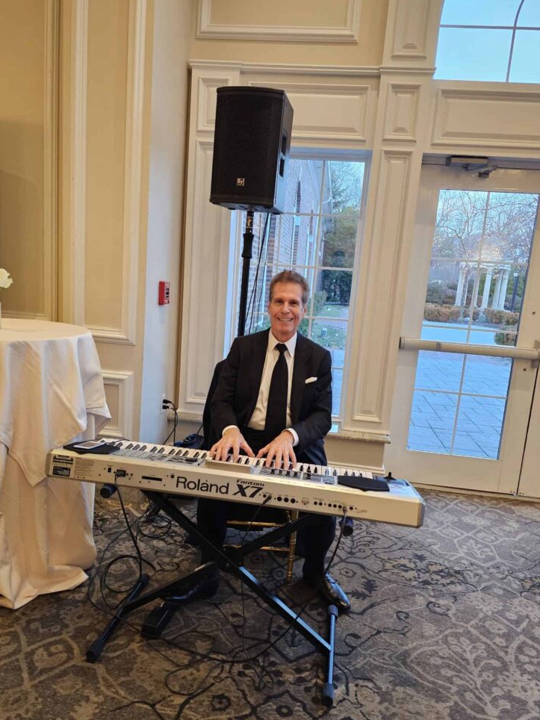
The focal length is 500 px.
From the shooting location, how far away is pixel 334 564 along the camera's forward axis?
235cm

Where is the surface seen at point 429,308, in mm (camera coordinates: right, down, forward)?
(1029, -333, 3231)

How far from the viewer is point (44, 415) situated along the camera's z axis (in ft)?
6.00

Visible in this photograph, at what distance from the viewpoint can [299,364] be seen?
209 centimetres

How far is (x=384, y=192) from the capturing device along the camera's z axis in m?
2.96

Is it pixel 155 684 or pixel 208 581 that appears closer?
pixel 155 684

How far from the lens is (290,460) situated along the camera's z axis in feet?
5.78

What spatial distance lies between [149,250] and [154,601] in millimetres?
1720

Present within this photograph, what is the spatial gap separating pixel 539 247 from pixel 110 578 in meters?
3.00

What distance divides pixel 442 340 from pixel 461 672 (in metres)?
2.00

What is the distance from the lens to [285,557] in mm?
2378

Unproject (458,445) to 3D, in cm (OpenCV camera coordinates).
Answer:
(125, 57, 332)

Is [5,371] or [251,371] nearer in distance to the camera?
[5,371]

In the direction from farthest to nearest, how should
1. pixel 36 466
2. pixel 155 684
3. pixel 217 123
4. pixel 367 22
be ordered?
pixel 367 22 → pixel 217 123 → pixel 36 466 → pixel 155 684

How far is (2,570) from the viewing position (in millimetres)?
1801

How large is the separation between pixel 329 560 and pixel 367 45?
2825 mm

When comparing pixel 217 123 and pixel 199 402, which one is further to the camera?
pixel 199 402

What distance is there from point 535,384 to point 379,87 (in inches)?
80.0

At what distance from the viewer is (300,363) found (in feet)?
6.87

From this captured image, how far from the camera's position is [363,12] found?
2.89m

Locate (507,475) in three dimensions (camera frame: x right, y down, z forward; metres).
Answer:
(1.56, 0.76, 3.28)

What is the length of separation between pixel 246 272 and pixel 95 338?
0.92m

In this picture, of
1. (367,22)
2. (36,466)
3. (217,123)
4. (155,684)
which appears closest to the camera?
(155,684)
